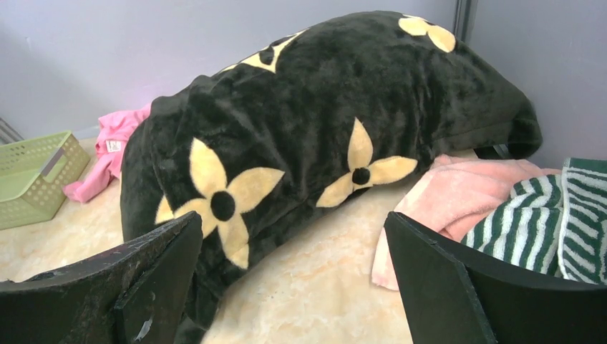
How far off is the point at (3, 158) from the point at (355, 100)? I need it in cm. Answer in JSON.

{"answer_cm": 90}

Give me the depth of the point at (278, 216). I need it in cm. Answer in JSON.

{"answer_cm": 40}

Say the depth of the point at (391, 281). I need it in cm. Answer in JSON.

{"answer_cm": 39}

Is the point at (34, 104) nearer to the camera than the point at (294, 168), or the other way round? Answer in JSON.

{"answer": "point at (294, 168)"}

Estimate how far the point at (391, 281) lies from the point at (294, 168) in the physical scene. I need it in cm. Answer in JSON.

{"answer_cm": 19}

